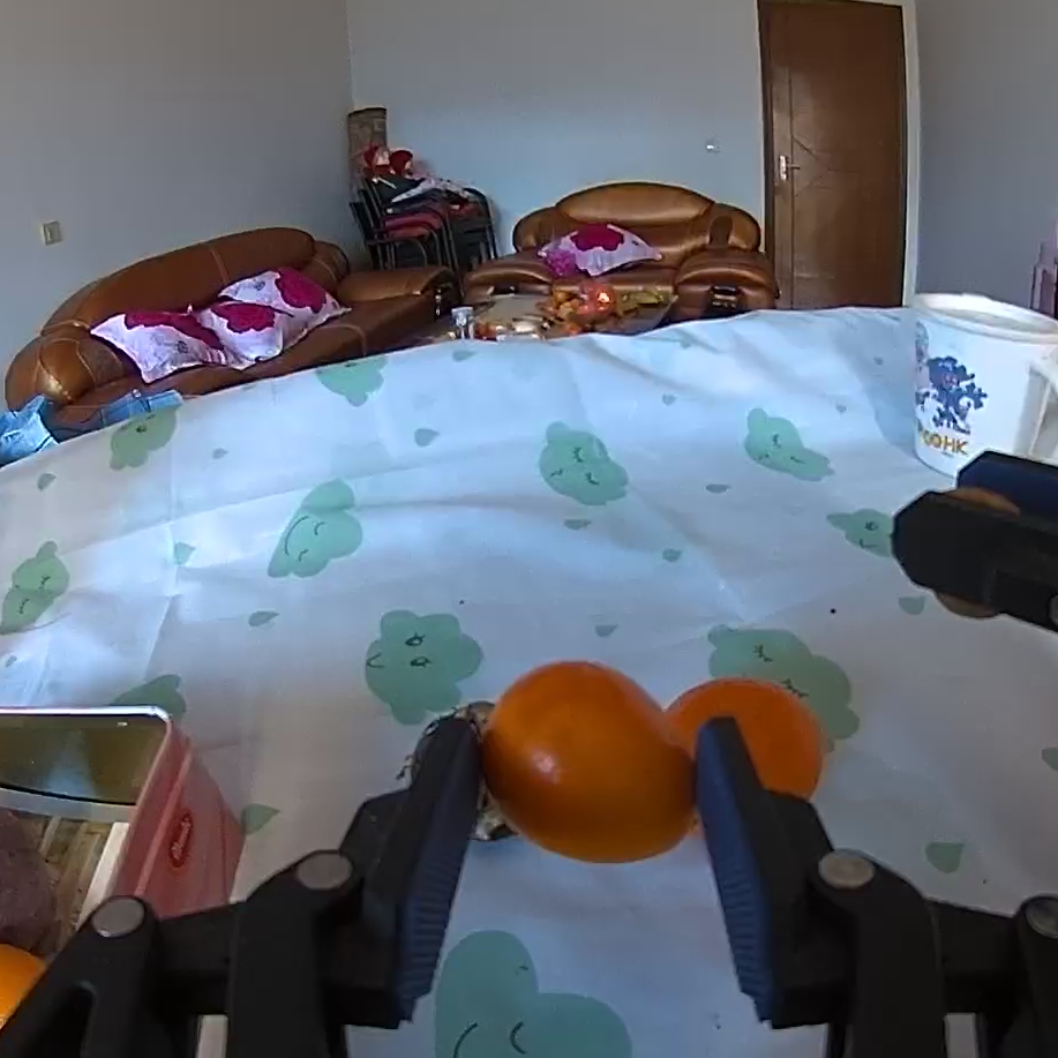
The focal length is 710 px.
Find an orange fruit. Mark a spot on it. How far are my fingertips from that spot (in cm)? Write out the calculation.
Where the fingertips would meet: at (584, 742), depth ≈ 13.1 cm
Orange fruit: at (590, 771), depth ≈ 11.0 cm
Ahead = object depth - fingertip depth = 11.0 - 13.1 = -2.1 cm
Right of the fingertips ≈ 0.1 cm
Down from the fingertips ≈ -0.1 cm
Straight-line distance = sqrt(ahead^2 + right^2 + down^2) = sqrt((-2.1)^2 + 0.1^2 + (-0.1)^2) = 2.1 cm
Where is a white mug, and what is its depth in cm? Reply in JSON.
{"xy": [987, 360], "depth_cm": 32.6}
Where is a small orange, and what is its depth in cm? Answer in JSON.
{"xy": [781, 729], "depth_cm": 17.7}
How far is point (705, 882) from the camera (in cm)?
17.0
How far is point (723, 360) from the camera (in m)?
0.42
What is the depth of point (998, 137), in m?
2.32
